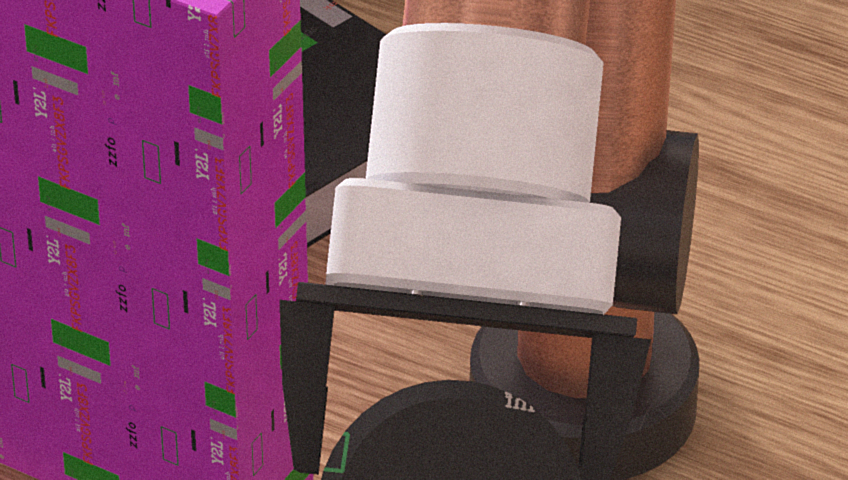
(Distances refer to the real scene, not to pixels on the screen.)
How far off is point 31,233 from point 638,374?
0.403 metres

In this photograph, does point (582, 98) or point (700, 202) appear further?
point (700, 202)

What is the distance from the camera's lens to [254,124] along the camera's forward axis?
4.583 ft

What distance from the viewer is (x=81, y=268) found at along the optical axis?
4.816 feet

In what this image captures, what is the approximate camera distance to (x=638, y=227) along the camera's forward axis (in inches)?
58.56

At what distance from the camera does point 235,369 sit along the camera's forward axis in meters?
1.455

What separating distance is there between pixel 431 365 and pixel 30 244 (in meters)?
0.228

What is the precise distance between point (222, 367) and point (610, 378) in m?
0.345

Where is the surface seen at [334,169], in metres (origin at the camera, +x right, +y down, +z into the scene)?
(-0.042, -0.033, 1.682)

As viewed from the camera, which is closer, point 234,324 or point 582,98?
point 582,98

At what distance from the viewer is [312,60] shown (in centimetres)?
174.6

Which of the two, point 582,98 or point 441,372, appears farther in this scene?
point 441,372

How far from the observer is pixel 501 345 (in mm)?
1583

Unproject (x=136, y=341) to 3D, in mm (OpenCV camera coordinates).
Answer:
(-118, 42, 1477)

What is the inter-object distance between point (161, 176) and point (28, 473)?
0.216 meters

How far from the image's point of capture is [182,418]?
149.0 cm

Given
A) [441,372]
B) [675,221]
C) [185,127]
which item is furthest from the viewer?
[441,372]

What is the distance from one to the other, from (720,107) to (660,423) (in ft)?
0.864

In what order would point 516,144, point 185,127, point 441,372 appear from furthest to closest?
point 441,372
point 185,127
point 516,144

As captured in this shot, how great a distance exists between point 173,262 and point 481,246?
33.2cm

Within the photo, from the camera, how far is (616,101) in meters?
1.469

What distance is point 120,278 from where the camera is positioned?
1458 millimetres

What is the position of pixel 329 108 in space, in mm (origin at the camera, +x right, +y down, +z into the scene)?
(-45, -63, 1717)
